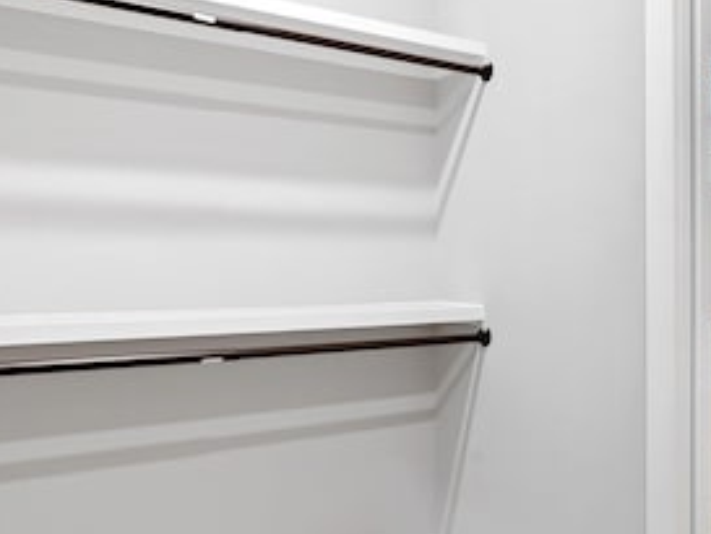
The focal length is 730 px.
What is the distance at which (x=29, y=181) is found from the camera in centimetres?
214

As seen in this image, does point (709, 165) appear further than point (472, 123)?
No

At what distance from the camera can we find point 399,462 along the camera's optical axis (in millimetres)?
2611

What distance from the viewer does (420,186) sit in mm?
2643

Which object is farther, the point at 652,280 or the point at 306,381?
the point at 306,381

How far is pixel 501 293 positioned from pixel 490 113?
0.59 metres

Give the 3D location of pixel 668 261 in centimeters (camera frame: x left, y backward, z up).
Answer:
(-75, -165, 1)

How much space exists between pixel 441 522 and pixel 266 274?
3.55ft

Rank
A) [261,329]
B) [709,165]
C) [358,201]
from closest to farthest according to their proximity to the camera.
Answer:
[709,165] → [261,329] → [358,201]

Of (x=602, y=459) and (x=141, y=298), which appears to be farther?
(x=141, y=298)

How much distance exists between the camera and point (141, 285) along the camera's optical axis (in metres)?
2.26

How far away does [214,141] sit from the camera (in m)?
2.34

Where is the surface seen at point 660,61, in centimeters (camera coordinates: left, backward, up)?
(-74, -167, 50)

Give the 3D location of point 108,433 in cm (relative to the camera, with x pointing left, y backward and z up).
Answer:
(67, -223, -47)

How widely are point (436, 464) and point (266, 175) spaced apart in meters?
1.18

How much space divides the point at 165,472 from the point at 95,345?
0.43 metres

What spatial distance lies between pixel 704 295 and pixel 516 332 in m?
0.67

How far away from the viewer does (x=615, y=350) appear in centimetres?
184

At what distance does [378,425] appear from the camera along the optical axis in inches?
101

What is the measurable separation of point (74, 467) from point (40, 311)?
44cm

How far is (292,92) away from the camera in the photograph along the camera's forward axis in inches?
96.1

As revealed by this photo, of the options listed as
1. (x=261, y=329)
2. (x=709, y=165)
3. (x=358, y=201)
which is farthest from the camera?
(x=358, y=201)

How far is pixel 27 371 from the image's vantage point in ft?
6.20
